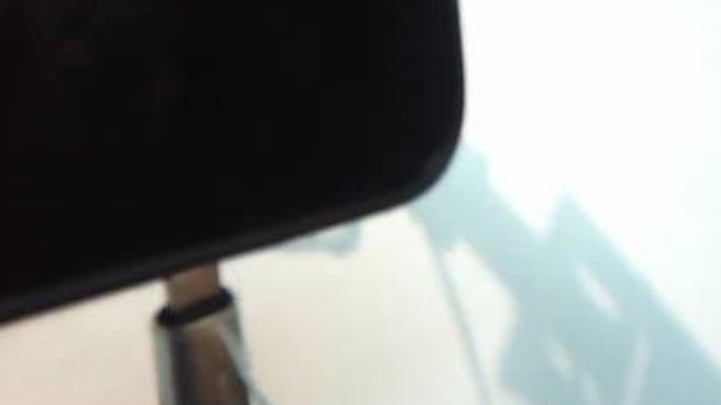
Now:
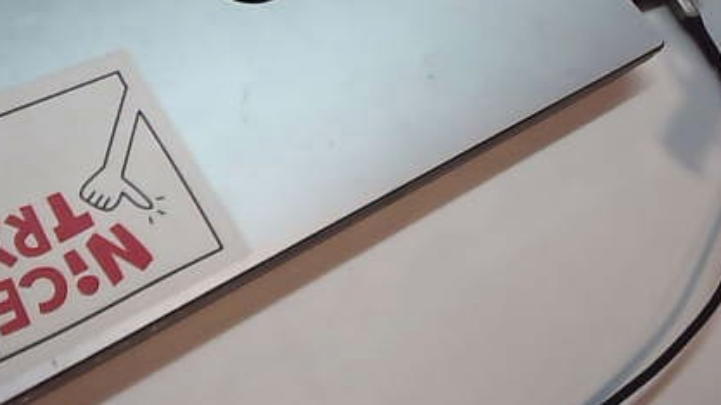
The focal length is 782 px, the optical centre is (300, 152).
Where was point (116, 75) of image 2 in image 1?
out of view
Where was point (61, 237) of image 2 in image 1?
out of view
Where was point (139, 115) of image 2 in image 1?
out of view
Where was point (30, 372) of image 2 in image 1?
out of view
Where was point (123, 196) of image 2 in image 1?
out of view
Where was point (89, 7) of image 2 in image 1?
out of view
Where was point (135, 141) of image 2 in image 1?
out of view
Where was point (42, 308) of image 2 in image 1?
out of view
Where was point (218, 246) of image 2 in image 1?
out of view
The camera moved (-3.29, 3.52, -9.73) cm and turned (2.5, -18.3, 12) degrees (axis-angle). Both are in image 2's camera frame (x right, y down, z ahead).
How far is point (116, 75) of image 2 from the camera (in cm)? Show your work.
In image 1: out of view, so can't triangulate
Estimated depth ≈ 28.2 cm
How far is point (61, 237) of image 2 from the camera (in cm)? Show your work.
In image 1: out of view, so can't triangulate
Estimated depth ≈ 24.9 cm
